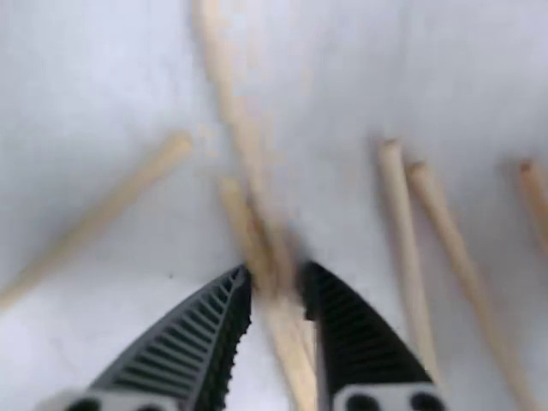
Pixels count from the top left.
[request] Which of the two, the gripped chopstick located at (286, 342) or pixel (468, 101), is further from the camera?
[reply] gripped chopstick located at (286, 342)
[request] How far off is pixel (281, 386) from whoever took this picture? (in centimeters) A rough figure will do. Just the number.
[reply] 15
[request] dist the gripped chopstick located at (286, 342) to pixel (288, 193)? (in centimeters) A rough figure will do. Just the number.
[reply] 6
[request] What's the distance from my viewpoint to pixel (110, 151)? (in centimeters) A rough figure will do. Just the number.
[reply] 11
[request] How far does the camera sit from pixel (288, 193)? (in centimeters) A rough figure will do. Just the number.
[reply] 11
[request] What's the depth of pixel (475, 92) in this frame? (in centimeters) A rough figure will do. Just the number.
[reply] 10
